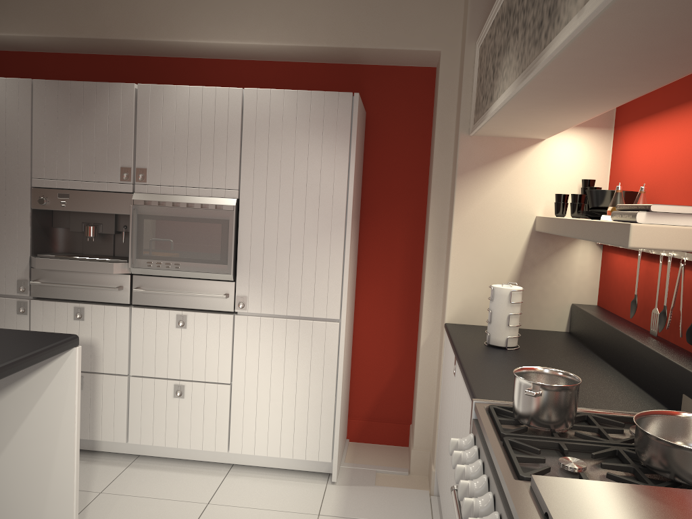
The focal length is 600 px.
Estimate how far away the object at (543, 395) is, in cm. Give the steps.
Endpoints: (513, 399), (578, 399)
True span ≈ 20.2 cm
Span in the image = 578 - 513 = 65 px
Distance from the camera = focal length * true span / span in the image = 600 * 20.2 / 65 = 186.5 cm
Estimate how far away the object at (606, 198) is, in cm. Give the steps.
Endpoints: (586, 193), (637, 195)
True span ≈ 23.5 cm
Span in the image = sqrt((637 - 586)^2 + (195 - 193)^2) = 51 px
Distance from the camera = focal length * true span / span in the image = 600 * 23.5 / 51 = 276.5 cm
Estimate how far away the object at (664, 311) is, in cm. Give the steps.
Endpoints: (671, 258), (661, 331)
True span ≈ 29.6 cm
Span in the image = sqrt((671 - 661)^2 + (331 - 258)^2) = 74 px
Distance from the camera = focal length * true span / span in the image = 600 * 29.6 / 74 = 240.0 cm
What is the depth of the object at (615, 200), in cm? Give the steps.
Endpoints: (620, 185), (607, 215)
True span ≈ 13.6 cm
Span in the image = sqrt((620 - 607)^2 + (215 - 185)^2) = 33 px
Distance from the camera = focal length * true span / span in the image = 600 * 13.6 / 33 = 247.3 cm
